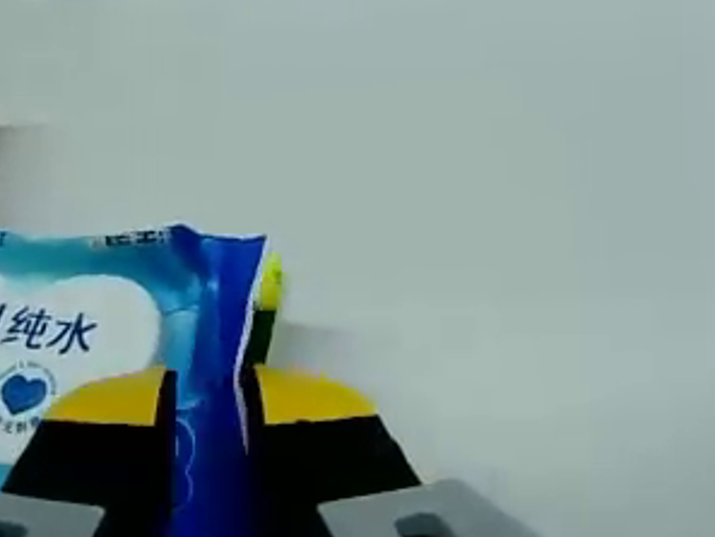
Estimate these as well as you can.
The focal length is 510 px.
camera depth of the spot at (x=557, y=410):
0.16 m
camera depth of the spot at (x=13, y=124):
0.24 m
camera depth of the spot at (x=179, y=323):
0.14 m
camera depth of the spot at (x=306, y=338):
0.18 m
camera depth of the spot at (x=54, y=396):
0.12 m
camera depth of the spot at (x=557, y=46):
0.24 m
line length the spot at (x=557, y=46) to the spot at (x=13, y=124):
0.32 m
